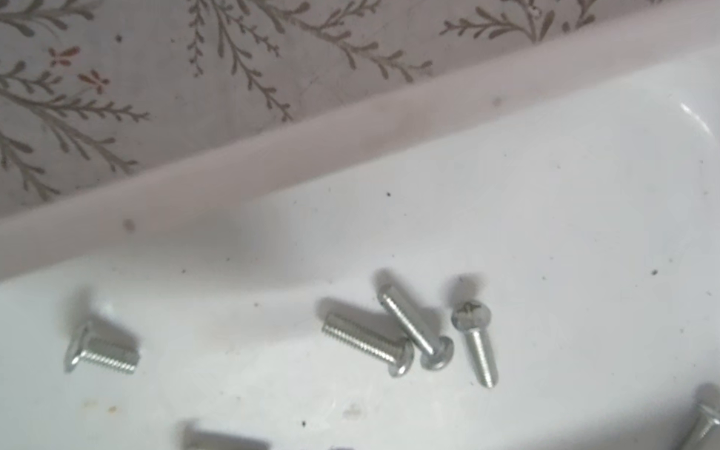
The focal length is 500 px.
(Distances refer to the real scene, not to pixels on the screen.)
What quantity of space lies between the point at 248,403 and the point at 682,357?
11.5cm

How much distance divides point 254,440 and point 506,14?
0.372 feet

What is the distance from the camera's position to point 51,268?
0.11 metres

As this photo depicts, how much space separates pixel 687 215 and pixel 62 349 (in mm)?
155

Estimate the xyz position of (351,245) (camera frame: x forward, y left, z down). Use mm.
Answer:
(119, 3, 4)

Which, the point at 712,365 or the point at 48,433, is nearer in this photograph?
the point at 48,433

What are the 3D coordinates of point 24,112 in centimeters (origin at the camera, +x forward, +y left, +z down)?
(10.0, 7.1, -2.2)

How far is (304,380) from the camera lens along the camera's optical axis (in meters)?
0.13

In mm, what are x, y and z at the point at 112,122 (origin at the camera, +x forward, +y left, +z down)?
(103, 54, -21)

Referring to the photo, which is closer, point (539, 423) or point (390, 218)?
point (390, 218)

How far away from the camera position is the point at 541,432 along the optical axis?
0.14m

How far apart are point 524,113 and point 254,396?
0.09m

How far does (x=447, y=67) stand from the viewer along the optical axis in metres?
0.11

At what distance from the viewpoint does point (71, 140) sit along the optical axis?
0.10m

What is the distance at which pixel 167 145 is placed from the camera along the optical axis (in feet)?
0.35

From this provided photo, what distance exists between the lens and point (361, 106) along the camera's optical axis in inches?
4.34

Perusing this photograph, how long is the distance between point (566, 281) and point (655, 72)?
5.1cm

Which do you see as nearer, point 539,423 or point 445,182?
point 445,182

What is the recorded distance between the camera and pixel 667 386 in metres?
0.14

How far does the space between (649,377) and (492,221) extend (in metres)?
0.06

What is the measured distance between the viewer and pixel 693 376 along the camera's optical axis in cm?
14.3
